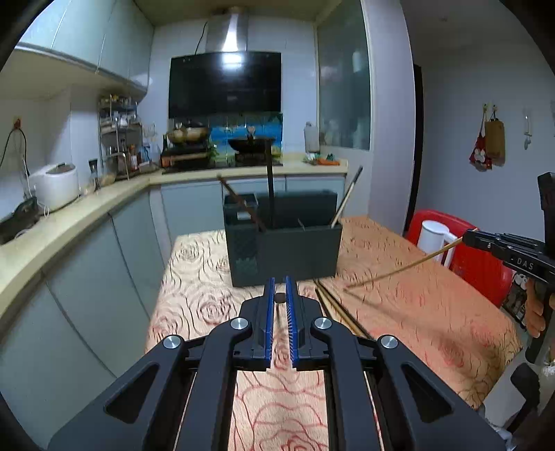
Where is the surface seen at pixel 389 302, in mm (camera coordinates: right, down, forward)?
(208, 133, 340)

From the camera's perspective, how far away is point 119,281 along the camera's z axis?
67.5 centimetres

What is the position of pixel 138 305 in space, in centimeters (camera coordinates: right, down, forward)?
(-65.4, 35.6, 81.1)

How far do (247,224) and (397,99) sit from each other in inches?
43.24

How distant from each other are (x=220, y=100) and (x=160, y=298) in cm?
145.4

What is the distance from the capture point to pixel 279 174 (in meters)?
1.193

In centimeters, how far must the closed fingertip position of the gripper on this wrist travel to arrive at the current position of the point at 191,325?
24.6

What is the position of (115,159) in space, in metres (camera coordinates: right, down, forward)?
(-1.042, -0.456, 1.031)

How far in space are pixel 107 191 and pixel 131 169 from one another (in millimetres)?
461

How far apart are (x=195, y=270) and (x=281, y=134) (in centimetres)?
147.6

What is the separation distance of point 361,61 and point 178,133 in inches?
46.22

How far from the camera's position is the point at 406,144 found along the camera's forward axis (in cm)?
96.2

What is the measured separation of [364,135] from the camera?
40.24 inches

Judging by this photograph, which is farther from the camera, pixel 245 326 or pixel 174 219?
pixel 174 219

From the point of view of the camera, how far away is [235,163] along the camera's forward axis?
4.342ft

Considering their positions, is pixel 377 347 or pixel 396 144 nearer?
pixel 377 347

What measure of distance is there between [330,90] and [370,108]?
575 millimetres

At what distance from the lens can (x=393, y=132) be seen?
925 mm

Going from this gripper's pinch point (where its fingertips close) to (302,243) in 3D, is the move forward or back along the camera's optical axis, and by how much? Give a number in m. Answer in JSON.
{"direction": "forward", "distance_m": 0.245}

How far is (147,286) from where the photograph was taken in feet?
3.137

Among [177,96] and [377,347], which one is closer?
[377,347]

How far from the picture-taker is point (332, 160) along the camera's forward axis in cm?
131.2

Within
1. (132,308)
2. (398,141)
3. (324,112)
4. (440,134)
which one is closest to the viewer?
(132,308)

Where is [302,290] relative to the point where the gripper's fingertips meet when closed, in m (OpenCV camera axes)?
(0.049, 0.078, 0.259)

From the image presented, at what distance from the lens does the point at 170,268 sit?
44.6 cm

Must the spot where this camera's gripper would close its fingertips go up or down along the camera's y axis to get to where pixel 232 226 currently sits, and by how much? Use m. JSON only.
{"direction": "up", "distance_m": 0.040}

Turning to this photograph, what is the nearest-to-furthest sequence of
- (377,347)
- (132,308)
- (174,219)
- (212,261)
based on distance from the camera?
(377,347), (212,261), (132,308), (174,219)
